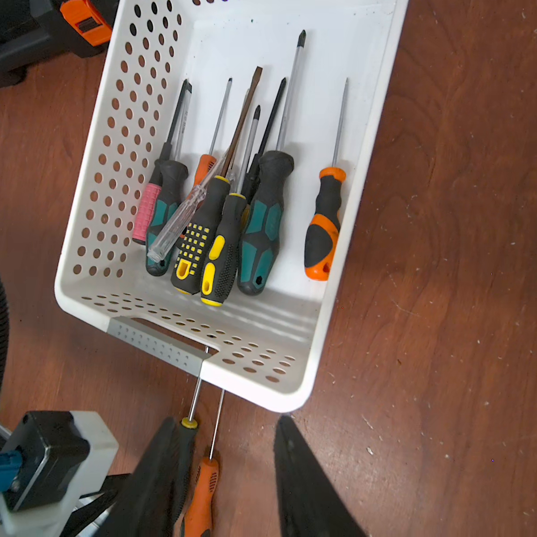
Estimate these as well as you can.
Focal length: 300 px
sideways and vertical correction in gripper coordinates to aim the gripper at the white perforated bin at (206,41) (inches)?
left: 0.7; up: 5.4
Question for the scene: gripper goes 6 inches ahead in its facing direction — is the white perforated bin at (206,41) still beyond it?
Yes.
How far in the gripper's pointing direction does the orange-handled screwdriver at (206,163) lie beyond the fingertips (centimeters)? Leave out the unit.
22.2
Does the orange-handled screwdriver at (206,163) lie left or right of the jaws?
left
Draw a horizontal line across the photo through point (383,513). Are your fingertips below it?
No.
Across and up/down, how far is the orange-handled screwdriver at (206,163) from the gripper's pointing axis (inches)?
left: 0.6; up: 1.5
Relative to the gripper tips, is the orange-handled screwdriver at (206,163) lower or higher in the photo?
Higher.
